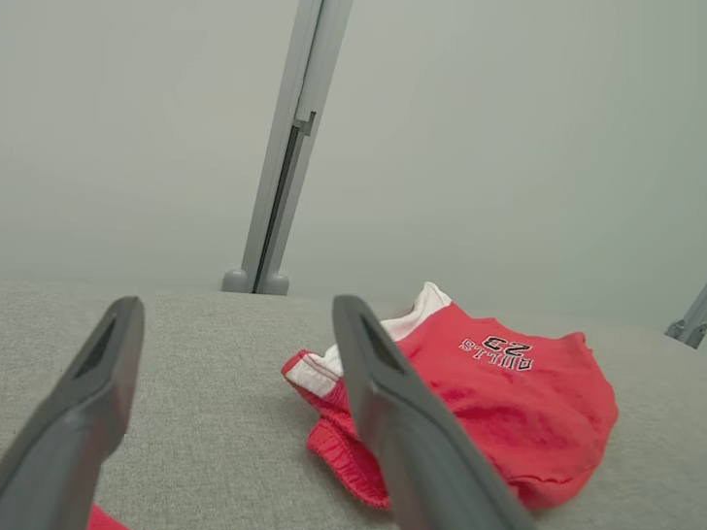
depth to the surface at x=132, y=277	691 millimetres
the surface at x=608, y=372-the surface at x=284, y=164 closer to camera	the surface at x=608, y=372
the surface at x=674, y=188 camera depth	1047 millimetres
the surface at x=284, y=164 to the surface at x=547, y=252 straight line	556 millimetres
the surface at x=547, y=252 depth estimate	1004 millimetres
